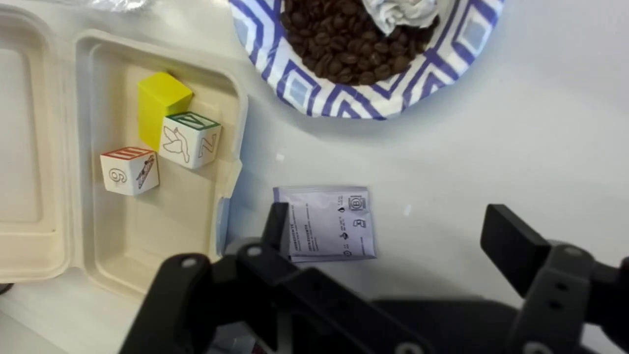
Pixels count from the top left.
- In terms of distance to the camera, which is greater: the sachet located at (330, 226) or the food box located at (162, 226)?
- the food box
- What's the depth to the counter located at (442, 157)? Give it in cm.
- 24.0cm
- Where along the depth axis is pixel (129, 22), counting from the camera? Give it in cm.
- 27.8cm
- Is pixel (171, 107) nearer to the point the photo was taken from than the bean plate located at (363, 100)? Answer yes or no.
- no
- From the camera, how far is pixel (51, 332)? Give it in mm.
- 453mm
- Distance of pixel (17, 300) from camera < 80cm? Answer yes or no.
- yes
